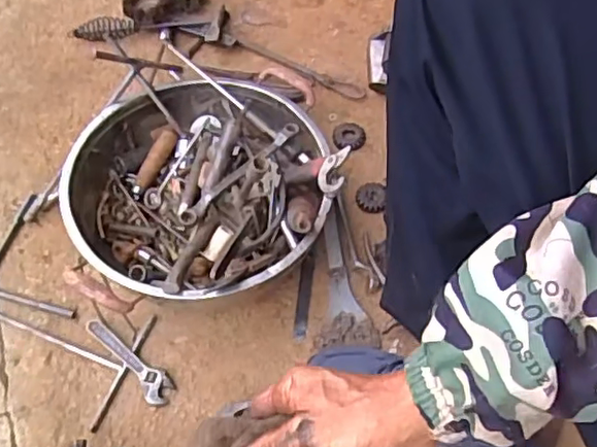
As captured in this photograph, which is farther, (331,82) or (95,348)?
(331,82)

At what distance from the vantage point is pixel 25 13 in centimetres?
125.0

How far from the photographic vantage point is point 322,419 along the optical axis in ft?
1.291

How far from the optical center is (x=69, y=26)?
1.193 metres

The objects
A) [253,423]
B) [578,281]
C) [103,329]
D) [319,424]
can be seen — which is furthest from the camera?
[103,329]

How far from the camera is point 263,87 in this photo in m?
0.877

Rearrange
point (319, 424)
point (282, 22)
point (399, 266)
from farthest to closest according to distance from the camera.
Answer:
point (282, 22), point (399, 266), point (319, 424)

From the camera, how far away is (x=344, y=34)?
1.102m

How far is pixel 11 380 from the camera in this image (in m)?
0.823

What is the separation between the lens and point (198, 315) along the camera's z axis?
33.45 inches

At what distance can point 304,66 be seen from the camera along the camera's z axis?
3.479 feet

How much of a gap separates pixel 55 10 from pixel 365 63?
0.612 meters

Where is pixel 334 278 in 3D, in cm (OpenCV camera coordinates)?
(4.8, 7.3, 84.2)

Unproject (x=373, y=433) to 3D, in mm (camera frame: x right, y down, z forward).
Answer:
(45, 126, 380)

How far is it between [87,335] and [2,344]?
0.111m

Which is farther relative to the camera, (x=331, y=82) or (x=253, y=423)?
(x=331, y=82)

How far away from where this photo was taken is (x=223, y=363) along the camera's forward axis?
80.9 cm

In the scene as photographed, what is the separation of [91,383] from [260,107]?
1.381ft

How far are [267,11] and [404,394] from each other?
0.927 meters

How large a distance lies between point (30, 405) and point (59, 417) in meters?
0.043

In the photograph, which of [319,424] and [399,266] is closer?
[319,424]

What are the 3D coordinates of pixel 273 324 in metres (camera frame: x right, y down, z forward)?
(-0.032, 0.132, 0.829)

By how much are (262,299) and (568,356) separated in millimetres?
542
